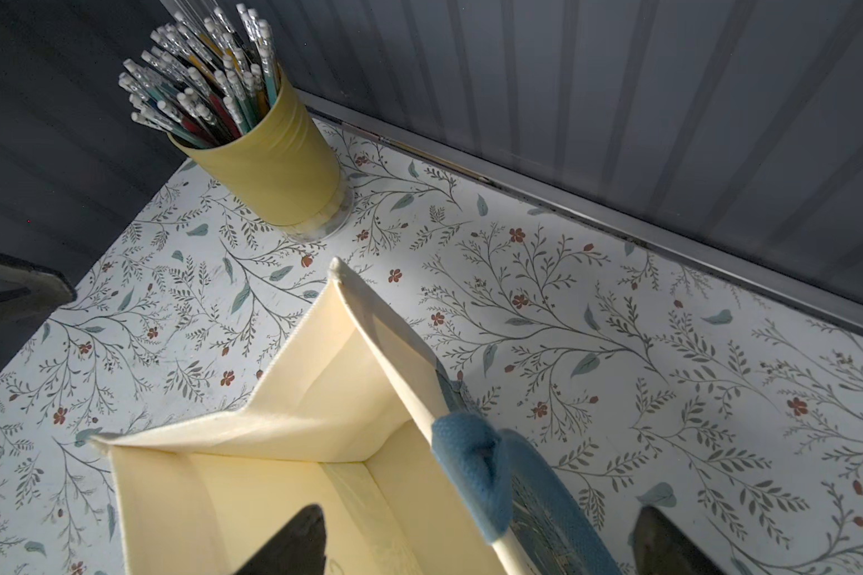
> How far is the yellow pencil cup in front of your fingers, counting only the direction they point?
291 millimetres.
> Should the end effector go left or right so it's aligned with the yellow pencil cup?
Left.
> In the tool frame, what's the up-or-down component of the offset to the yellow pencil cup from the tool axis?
58 millimetres up.
